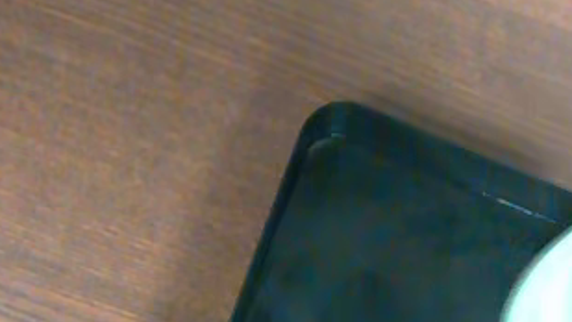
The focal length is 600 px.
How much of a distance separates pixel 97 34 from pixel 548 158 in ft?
0.896

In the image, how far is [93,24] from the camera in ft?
1.126

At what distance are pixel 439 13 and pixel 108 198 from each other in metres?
0.225

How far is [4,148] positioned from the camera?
1.052 ft

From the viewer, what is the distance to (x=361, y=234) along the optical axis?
33.1 cm

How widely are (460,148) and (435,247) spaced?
0.198ft

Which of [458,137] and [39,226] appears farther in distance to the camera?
[458,137]

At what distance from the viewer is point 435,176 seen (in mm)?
340

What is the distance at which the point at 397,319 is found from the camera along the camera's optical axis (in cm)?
32.3

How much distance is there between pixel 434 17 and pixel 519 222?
0.133 m

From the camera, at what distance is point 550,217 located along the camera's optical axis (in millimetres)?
339

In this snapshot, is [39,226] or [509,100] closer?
[39,226]

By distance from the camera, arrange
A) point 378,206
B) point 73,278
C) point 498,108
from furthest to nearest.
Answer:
point 498,108 → point 378,206 → point 73,278

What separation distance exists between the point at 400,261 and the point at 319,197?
5.7cm

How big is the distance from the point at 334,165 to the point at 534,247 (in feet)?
0.400

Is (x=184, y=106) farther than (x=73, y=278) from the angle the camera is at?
Yes

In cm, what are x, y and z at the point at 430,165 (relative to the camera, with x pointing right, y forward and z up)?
(7.9, 33.3, -0.3)

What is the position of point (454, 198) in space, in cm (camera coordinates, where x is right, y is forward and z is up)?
(9.5, 34.1, -2.2)

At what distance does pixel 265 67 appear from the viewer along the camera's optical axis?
0.350 meters

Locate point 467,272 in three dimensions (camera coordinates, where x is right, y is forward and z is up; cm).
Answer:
(10.1, 33.3, -6.2)

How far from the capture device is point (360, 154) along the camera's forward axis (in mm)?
340

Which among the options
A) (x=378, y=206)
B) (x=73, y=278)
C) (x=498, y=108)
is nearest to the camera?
(x=73, y=278)

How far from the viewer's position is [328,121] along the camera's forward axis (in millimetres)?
318
